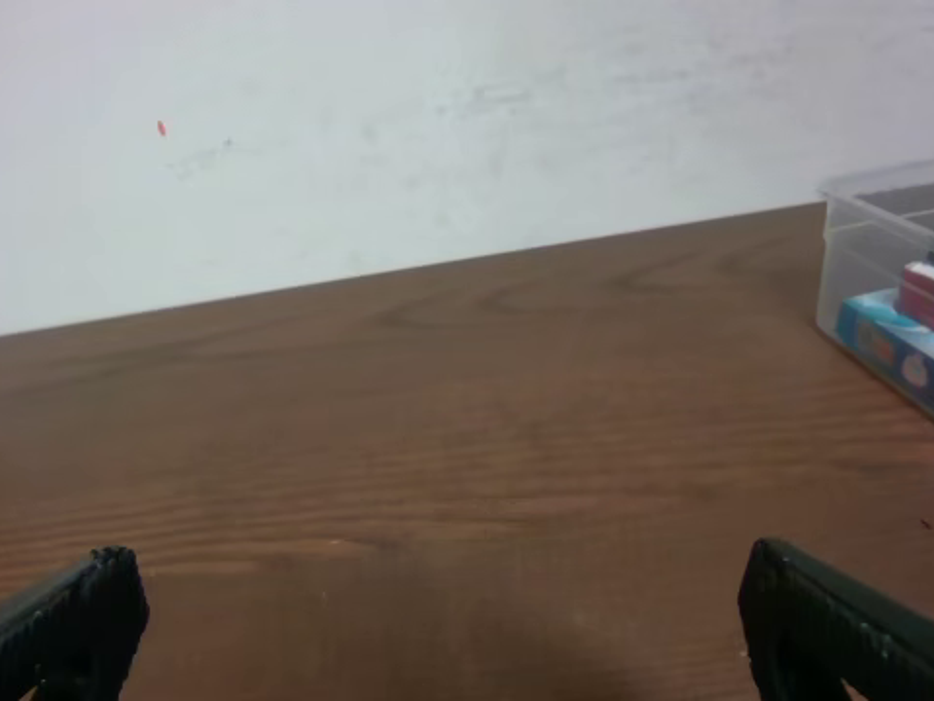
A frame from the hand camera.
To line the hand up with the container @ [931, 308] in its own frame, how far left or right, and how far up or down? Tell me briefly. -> It's 28.4 centimetres to the right and 6.1 centimetres down.
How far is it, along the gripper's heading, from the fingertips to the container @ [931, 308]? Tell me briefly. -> Looks like 25.7 centimetres.
